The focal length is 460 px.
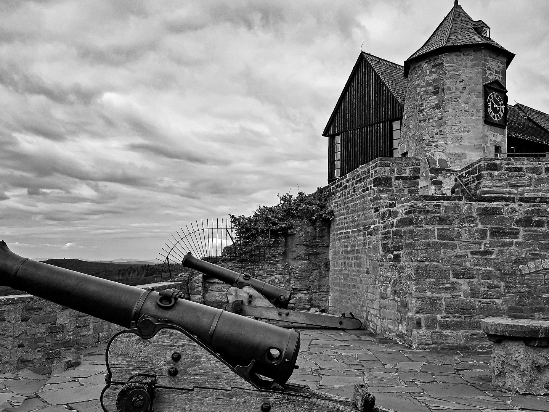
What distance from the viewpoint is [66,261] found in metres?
7.85

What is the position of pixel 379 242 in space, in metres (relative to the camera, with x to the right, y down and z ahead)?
(1.85, 0.65, 8.15)

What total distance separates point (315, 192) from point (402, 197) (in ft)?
12.4

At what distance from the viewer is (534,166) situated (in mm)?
8017

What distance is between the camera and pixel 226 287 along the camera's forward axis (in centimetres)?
1053

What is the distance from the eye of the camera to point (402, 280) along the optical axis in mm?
7140

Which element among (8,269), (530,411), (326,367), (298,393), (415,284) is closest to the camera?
(298,393)

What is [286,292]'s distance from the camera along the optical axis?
8.07 meters

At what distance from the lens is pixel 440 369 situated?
215 inches

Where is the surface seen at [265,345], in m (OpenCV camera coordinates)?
(-0.05, 0.86, 2.84)

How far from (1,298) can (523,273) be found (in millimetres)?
7024

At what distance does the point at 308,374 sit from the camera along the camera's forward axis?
510cm

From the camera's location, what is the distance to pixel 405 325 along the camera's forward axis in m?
6.95

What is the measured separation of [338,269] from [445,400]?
6.31 m

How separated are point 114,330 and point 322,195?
246 inches

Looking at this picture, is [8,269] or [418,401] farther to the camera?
[418,401]

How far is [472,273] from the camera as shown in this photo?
684 cm

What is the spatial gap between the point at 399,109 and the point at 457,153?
3.77m

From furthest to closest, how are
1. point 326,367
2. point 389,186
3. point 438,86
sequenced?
point 438,86, point 389,186, point 326,367

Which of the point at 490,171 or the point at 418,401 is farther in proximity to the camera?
the point at 490,171

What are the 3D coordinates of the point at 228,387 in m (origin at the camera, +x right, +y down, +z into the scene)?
(-0.28, 1.08, 2.75)

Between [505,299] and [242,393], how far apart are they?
542cm

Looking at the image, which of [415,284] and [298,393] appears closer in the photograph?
[298,393]
